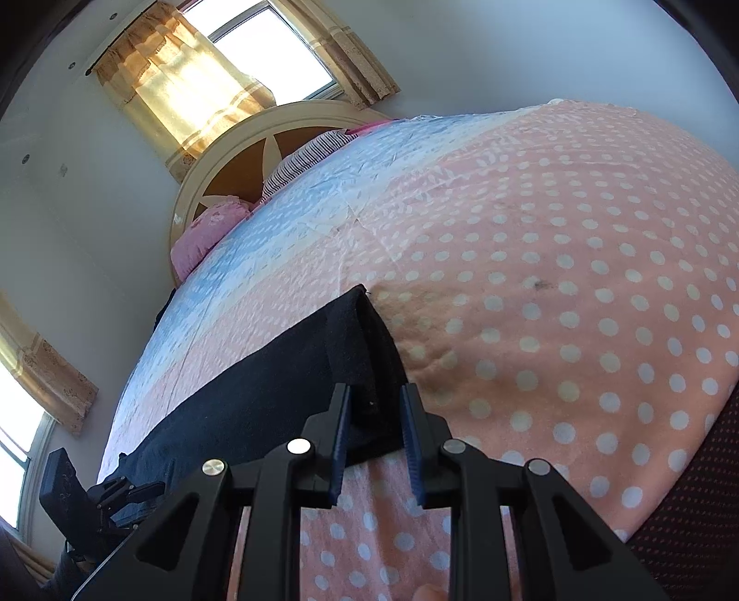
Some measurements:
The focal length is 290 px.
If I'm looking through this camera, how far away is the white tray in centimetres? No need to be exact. not in this picture
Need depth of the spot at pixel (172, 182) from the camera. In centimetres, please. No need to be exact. 148
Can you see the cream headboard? yes
